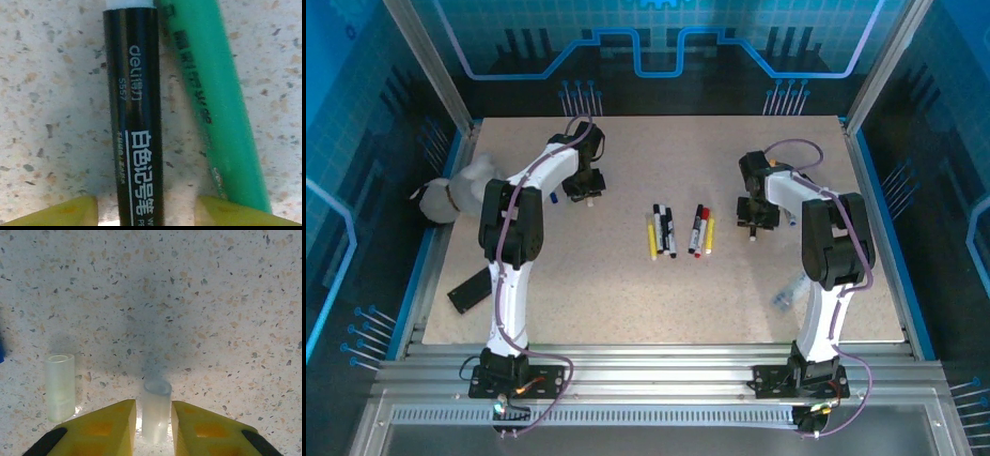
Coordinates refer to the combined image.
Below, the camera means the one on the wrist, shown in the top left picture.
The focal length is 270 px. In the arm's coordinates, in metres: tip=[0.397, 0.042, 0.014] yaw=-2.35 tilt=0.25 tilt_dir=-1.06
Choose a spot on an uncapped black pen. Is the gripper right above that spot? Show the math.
Uncapped black pen: pixel (135, 149)
Going straight down, the gripper lands at: (146, 209)
Error right in the picture ~ -0.004 m
Error up in the picture ~ 0.028 m
Picture right, in the arm's axes = (cos(yaw), sin(yaw)) = (cos(-2.35), sin(-2.35)) = (-0.703, -0.711)
Picture up, in the arm's axes = (-sin(yaw), cos(yaw)) = (0.711, -0.703)
Move = error right * picture right + error up * picture up = -0.004 * (-0.703, -0.711) + 0.028 * (0.711, -0.703) = (0.023, -0.017) m
Target = tip + move = (0.397, 0.042) + (0.023, -0.017) = (0.420, 0.025) m
Length of the move = sqrt(0.023**2 + (-0.017)**2) = 0.029 m
Lined up (within 0.02 m)? 0.029 >= 0.02, so no
